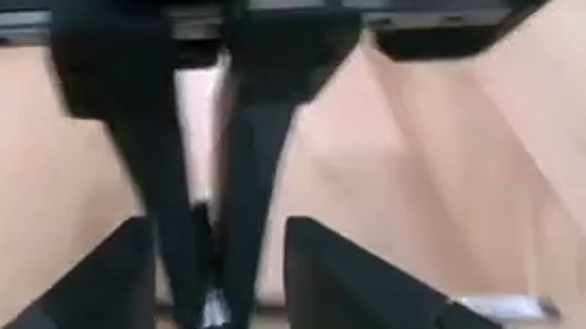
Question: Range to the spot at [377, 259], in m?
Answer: roughly 0.091 metres

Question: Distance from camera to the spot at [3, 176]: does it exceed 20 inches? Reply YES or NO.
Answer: NO

